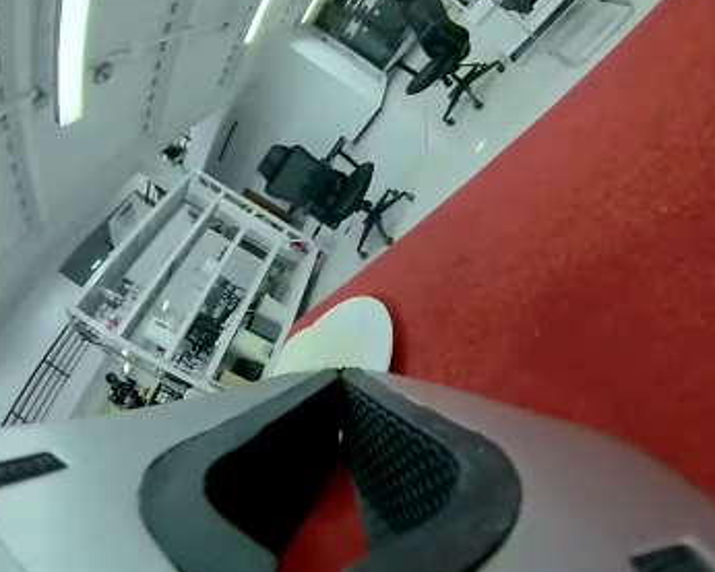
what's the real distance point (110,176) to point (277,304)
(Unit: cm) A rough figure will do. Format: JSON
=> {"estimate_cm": 237}
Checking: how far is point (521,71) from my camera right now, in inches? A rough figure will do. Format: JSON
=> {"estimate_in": 61}
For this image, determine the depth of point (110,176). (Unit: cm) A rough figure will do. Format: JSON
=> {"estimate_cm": 272}
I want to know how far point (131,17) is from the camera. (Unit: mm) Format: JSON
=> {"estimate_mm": 1610}
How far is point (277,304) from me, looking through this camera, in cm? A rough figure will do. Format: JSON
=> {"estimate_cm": 293}
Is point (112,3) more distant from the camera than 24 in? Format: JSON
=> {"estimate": true}
